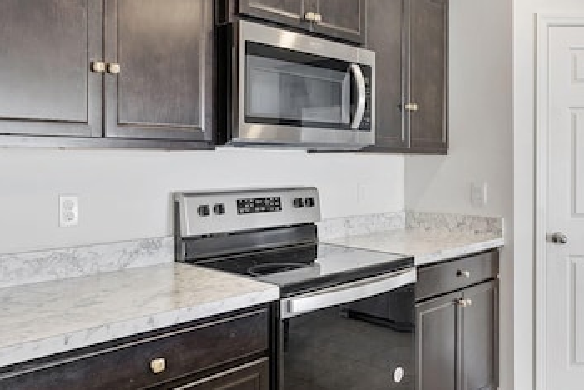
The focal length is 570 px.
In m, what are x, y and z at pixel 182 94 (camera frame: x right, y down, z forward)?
(-0.37, -0.35, 1.96)

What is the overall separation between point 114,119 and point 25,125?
26cm

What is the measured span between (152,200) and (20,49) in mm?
822

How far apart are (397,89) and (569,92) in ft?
3.05

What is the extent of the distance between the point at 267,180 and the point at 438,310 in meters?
0.99

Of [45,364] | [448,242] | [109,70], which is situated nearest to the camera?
[45,364]

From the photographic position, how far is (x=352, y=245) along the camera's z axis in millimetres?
2799

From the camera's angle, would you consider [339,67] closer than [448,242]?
Yes

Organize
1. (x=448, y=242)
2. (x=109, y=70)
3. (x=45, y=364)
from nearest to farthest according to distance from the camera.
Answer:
(x=45, y=364) → (x=109, y=70) → (x=448, y=242)

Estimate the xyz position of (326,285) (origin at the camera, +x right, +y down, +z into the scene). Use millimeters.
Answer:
(125, 319, 2064)

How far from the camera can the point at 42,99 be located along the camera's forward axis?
65.5 inches

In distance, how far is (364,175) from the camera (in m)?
3.24

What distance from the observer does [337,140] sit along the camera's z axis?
2.37 metres

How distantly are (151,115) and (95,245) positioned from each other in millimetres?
546

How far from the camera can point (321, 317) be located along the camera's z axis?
2.04 m

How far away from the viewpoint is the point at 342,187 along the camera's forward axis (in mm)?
3106

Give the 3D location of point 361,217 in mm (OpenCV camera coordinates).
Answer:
(389, 121, 3184)

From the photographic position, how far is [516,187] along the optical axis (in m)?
2.99

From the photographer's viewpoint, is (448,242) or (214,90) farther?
(448,242)

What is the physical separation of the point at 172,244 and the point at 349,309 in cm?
75

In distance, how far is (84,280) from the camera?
2.02 meters

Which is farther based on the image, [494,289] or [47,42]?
[494,289]

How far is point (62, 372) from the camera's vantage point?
145cm
